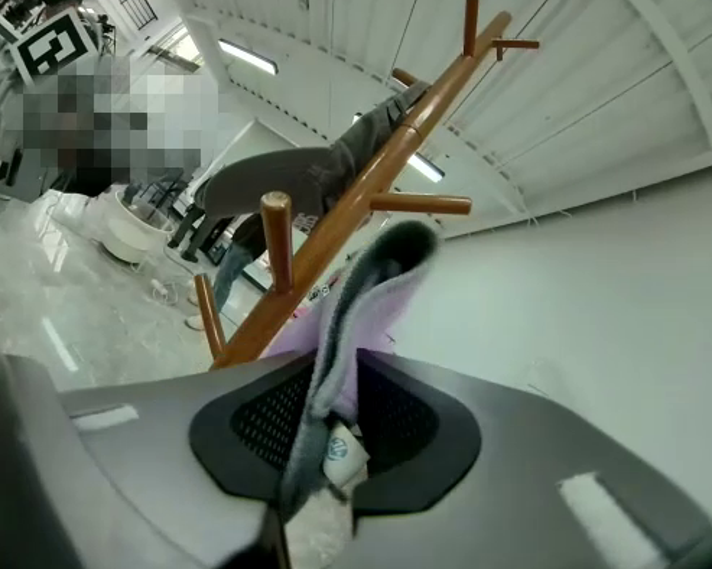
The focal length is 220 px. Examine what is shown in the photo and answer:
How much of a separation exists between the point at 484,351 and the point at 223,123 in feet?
17.848

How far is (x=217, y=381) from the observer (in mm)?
70

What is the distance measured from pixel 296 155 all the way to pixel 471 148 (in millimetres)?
2348

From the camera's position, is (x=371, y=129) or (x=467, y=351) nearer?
(x=371, y=129)

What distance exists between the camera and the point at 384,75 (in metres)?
1.508

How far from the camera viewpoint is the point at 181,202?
3.077m

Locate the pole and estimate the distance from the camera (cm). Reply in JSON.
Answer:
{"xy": [356, 223], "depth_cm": 19.2}

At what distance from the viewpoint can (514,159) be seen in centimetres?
157.9

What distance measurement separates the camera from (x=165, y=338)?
3.886ft

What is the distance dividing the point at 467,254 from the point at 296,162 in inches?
124.89

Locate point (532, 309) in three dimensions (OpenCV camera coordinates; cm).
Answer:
(136.8, 24.3, 148.6)

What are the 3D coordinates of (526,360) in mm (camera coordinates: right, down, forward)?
(1166, 560, 1309)

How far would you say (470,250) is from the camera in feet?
9.441

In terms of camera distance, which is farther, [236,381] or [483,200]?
[483,200]

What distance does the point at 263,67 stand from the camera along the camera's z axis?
169.2cm

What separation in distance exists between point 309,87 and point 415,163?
1.859m

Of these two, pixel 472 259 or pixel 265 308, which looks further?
pixel 472 259

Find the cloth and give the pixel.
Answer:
(363,302)

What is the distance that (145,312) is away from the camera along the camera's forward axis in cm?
118.1
